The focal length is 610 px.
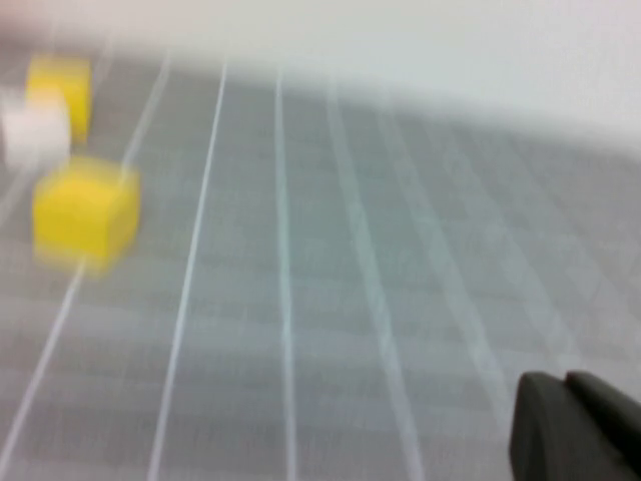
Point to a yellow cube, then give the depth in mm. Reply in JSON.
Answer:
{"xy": [86, 212], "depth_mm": 276}

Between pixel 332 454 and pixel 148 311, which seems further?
pixel 148 311

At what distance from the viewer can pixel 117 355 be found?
25.5cm

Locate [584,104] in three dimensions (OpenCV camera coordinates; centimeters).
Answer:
(27.7, -15.6, 63.9)

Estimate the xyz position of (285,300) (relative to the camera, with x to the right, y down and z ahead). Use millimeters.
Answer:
(-17, 24, 310)

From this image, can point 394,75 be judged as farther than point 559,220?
Yes

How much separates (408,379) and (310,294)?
0.069 meters

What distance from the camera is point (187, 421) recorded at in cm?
23.5

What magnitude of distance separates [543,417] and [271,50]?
0.539 metres

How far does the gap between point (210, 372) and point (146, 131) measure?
0.766 feet

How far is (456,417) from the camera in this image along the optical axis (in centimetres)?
26.9

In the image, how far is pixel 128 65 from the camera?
521 mm

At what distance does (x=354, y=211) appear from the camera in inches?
15.98

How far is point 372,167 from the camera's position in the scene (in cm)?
47.0

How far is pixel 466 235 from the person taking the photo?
41.3cm

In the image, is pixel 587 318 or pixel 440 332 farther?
pixel 587 318

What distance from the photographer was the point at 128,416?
0.759ft

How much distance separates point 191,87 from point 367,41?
17.8 centimetres
